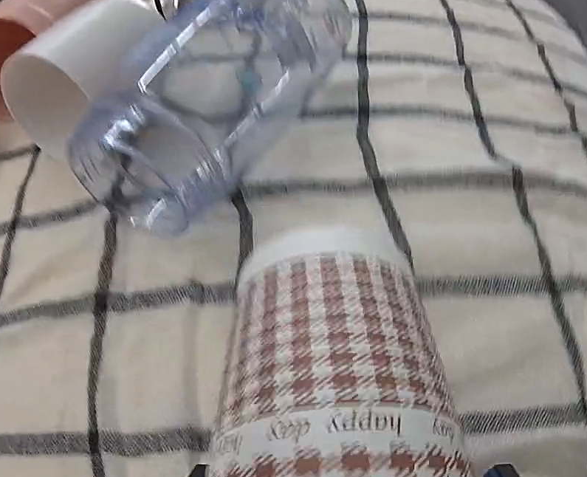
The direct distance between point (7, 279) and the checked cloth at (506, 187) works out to 8.6 inches.
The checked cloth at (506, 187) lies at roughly 7.3 inches from the camera.
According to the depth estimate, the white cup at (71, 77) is 6.1 inches from the camera.
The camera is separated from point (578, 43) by 11.0 inches.
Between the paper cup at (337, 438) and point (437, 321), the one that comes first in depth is the paper cup at (337, 438).
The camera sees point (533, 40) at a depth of 10.6 inches.
